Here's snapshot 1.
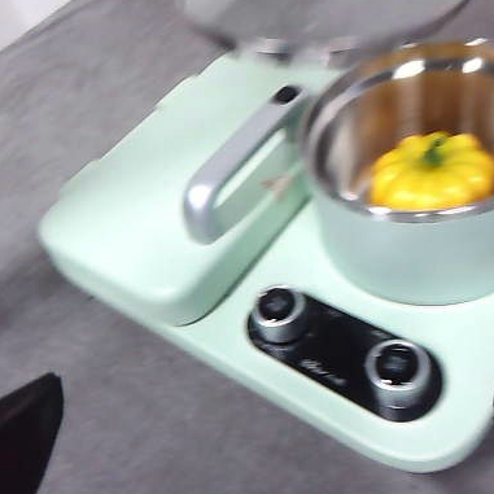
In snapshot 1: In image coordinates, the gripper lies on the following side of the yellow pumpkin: left.
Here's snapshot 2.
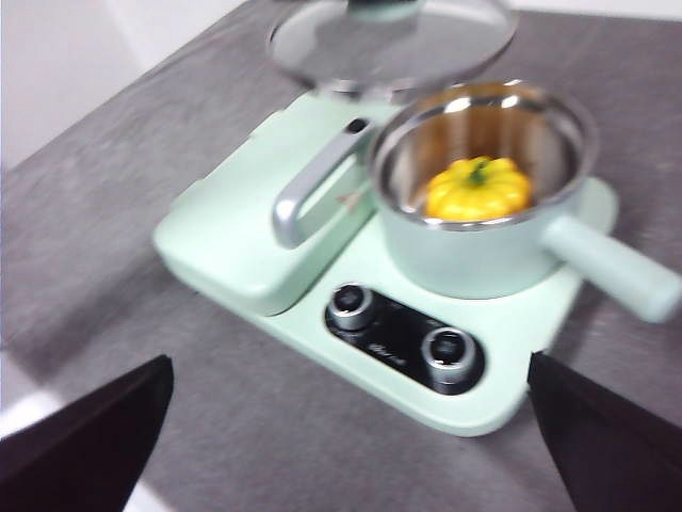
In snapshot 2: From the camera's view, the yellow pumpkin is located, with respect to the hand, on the right.
